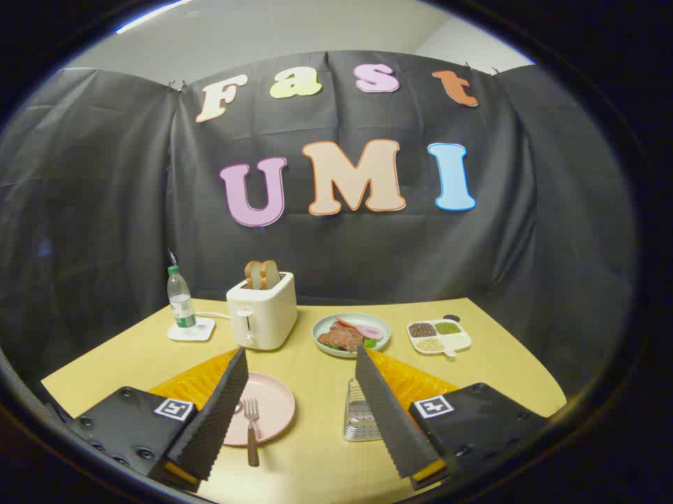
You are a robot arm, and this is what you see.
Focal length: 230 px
What distance separates the spot at (287, 246) from the camera? Roughly is fine. 827 millimeters
How far is the spot at (317, 425) from me, looking through this camera? Roughly is fine. 263 millimeters
Compared with the spot at (176, 346), is the spot at (225, 164) farther from the camera? Answer yes or no. yes
I want to know how far the spot at (317, 425) is from the spot at (283, 265). Roughly is fine. 660 millimeters
Less than 2000 millimeters between the lens and the spot at (283, 265)? Answer yes or no. yes
how much further back is the spot at (451, 178) compared to the spot at (275, 366)
Roughly is fine. 294 millimeters
